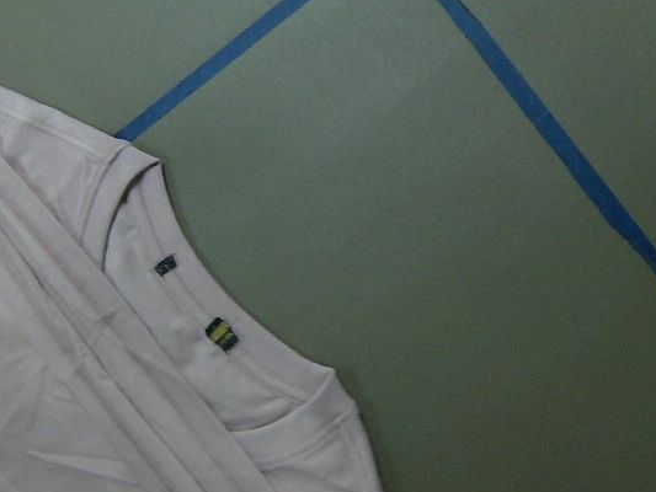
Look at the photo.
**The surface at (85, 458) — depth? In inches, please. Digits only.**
12.7

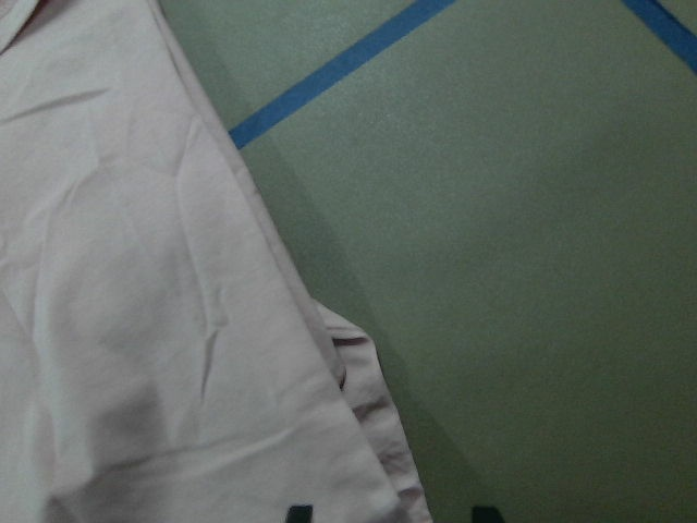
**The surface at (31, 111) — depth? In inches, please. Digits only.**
8.7

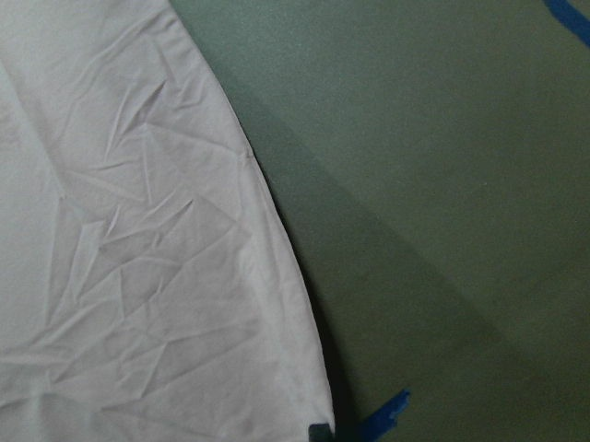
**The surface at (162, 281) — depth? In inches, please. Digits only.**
9.2

